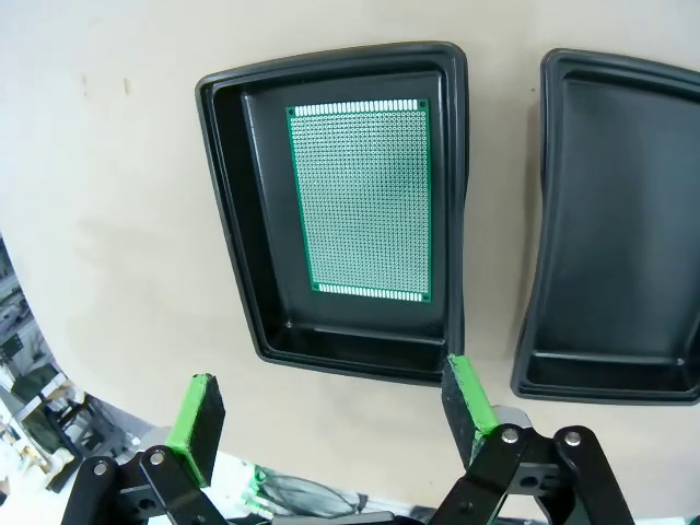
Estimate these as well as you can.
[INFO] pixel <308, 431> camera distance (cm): 34.4
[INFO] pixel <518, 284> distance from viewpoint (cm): 21.6
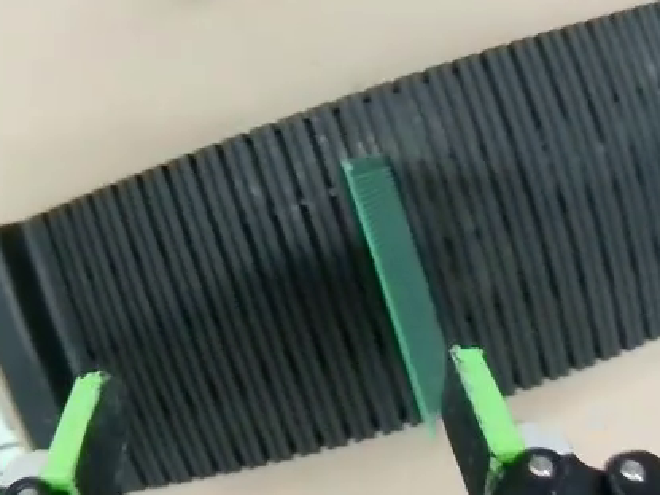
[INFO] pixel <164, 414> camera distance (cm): 31.5
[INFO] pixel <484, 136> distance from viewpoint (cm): 28.5
